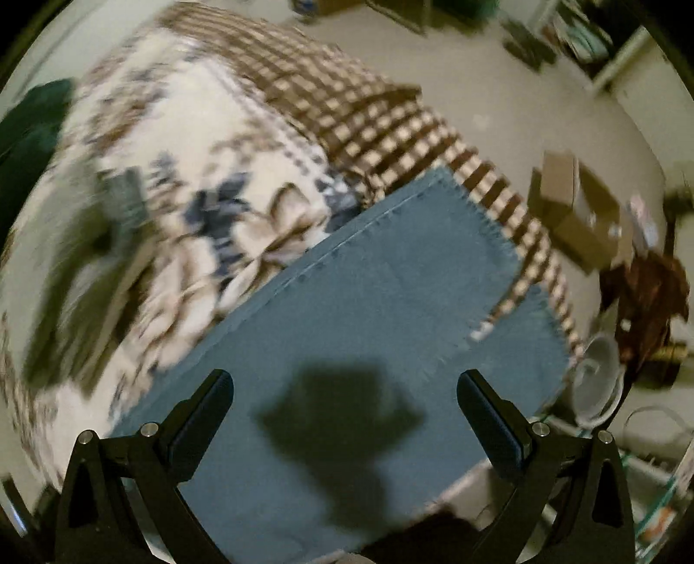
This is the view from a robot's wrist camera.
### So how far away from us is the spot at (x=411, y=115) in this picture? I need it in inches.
12.9 inches.

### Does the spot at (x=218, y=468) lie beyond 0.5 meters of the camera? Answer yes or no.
No.

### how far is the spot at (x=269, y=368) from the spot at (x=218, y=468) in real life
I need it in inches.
6.3 inches.

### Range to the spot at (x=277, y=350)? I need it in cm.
27.8 centimeters.

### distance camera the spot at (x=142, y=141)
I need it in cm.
22.0 centimeters.

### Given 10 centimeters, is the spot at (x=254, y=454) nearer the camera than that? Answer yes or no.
No.

